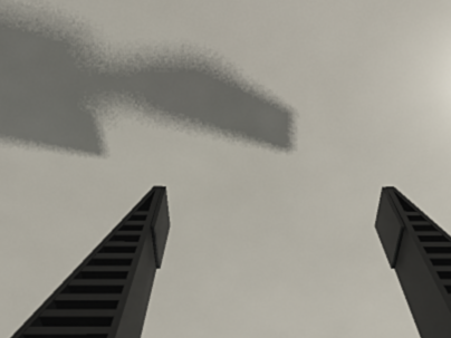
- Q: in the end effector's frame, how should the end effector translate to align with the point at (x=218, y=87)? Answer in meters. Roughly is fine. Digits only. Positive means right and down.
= (-0.02, -0.03)
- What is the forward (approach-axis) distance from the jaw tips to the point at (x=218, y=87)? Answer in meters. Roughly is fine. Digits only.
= 0.04
